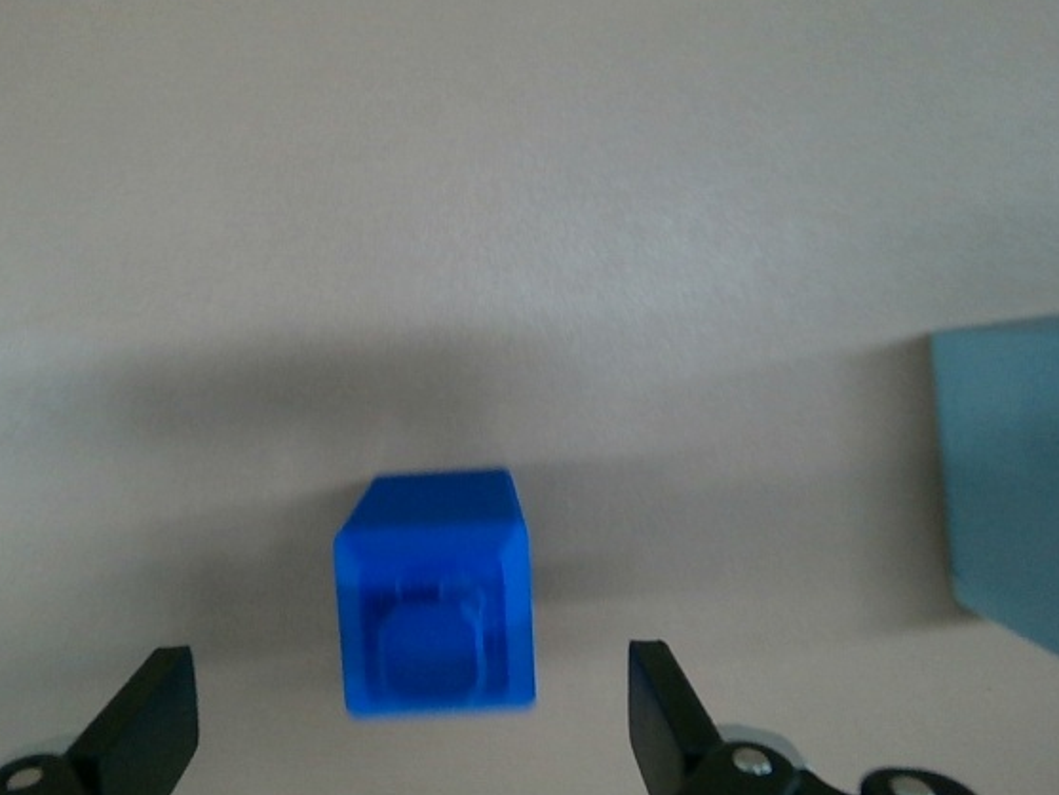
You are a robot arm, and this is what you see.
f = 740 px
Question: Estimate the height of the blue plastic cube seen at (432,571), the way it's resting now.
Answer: 0.078 m.

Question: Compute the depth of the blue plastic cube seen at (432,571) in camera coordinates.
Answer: 0.169 m.

